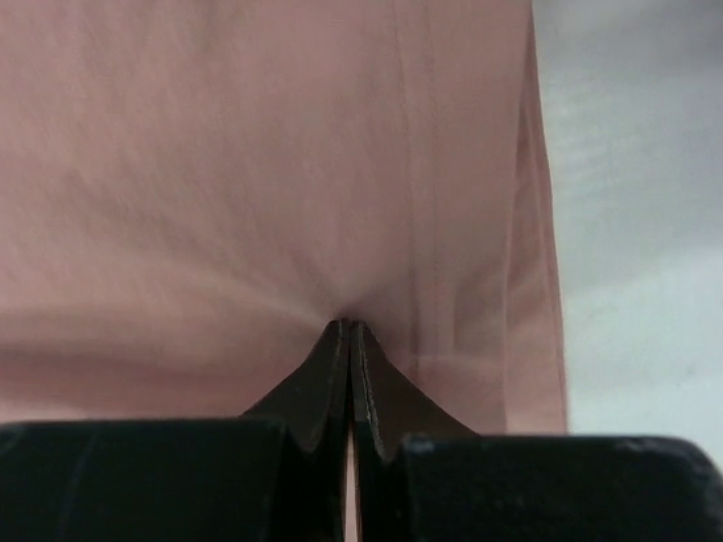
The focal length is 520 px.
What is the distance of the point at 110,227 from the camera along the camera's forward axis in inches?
5.40

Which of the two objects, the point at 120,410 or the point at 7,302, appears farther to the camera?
the point at 120,410

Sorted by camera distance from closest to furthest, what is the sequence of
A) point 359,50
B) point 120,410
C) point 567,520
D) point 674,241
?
point 567,520 → point 359,50 → point 674,241 → point 120,410

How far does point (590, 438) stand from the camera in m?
0.034

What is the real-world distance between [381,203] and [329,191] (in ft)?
0.044

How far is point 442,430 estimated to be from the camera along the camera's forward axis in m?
0.077

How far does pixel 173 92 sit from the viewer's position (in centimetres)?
11.9

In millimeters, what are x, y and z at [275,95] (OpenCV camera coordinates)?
(-20, -40, 119)

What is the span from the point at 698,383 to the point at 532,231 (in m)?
0.081

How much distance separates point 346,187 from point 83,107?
6.5 cm

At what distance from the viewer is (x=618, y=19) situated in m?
0.112

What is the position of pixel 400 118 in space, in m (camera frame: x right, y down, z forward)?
(0.009, -0.035, 0.120)

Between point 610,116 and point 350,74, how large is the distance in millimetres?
62

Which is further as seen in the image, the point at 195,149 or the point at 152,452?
the point at 195,149

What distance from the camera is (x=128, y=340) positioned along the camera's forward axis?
0.155 m

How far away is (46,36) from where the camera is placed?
0.114 meters

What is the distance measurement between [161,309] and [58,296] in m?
0.030

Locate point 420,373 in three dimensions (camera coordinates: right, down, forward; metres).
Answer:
(0.017, 0.031, 0.155)

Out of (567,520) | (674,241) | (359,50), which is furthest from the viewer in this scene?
(674,241)

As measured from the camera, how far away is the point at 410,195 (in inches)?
5.06

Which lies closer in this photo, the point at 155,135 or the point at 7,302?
the point at 155,135

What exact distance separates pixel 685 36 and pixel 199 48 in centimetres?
10.7

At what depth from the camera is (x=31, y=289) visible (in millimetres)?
148
